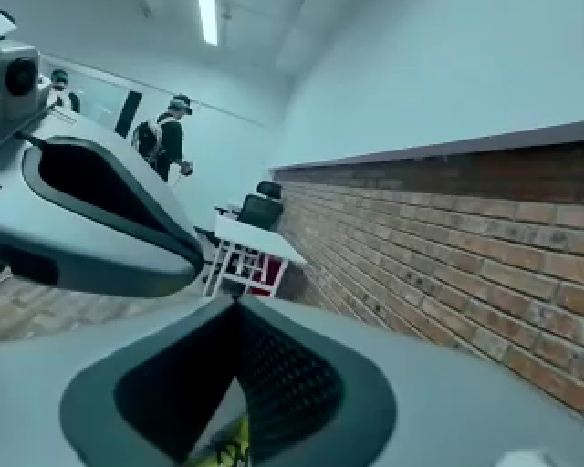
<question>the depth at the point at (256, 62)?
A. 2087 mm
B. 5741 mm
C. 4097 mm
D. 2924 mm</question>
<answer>C.</answer>
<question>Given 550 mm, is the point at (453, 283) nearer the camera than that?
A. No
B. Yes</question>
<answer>A.</answer>
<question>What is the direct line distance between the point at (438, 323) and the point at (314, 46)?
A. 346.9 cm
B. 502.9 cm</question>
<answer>A.</answer>
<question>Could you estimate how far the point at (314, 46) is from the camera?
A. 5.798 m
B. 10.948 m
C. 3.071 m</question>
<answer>C.</answer>
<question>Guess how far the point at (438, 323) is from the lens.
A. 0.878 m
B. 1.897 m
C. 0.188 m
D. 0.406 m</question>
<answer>A.</answer>
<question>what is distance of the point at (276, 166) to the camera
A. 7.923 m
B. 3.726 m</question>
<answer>B.</answer>
